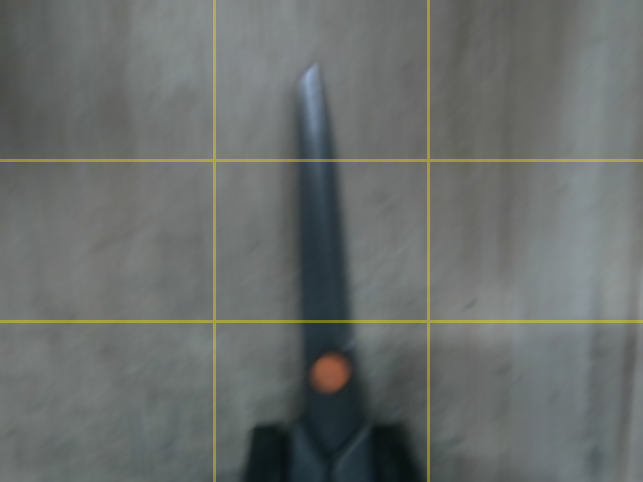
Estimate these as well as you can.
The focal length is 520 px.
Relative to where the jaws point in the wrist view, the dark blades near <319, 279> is 6 cm up.
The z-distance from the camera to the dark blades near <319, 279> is 14 cm.
